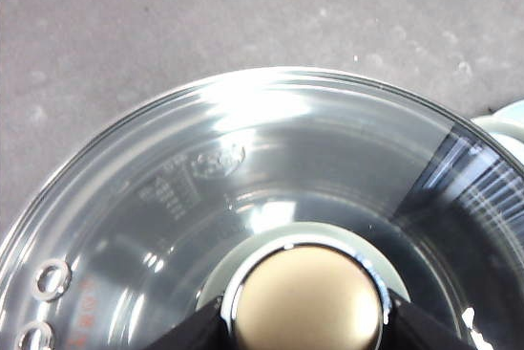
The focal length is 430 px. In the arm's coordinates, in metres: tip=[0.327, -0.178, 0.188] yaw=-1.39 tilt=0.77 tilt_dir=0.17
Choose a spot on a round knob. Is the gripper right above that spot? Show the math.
Round knob: at (309, 318)
Spot straight below the gripper: (306, 304)
Offset right in the image: about 0.001 m
Offset up in the image: about -0.010 m
Image right, in the arm's axes = (cos(yaw), sin(yaw)) = (cos(-1.39), sin(-1.39)) = (0.180, -0.984)
Image up, in the arm's axes = (-sin(yaw), cos(yaw)) = (0.984, 0.180)
Move = offset right * image right + offset up * image up = 0.001 * (0.180, -0.984) + (-0.010) * (0.984, 0.180) = (-0.010, -0.003) m
Target = tip + move = (0.327, -0.178) + (-0.010, -0.003) = (0.317, -0.181) m
Length of the move = sqrt((-0.010)^2 + (-0.003)^2) = 0.010 m
Lined up (within 0.02 m)? 0.010 < 0.02, so yes
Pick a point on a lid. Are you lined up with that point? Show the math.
Lid: at (243, 161)
Spot straight below the gripper: (306, 304)
Offset right in the image: about -0.026 m
Offset up in the image: about 0.072 m
Image right, in the arm's axes = (cos(yaw), sin(yaw)) = (cos(-1.39), sin(-1.39)) = (0.180, -0.984)
Image up, in the arm's axes = (-sin(yaw), cos(yaw)) = (0.984, 0.180)
Move = offset right * image right + offset up * image up = -0.026 * (0.180, -0.984) + 0.072 * (0.984, 0.180) = (0.066, 0.039) m
Target = tip + move = (0.327, -0.178) + (0.066, 0.039) = (0.393, -0.139) m
Length of the move = sqrt(0.066^2 + 0.039^2) = 0.077 m
Lined up (within 0.02 m)? 0.077 >= 0.02, so no
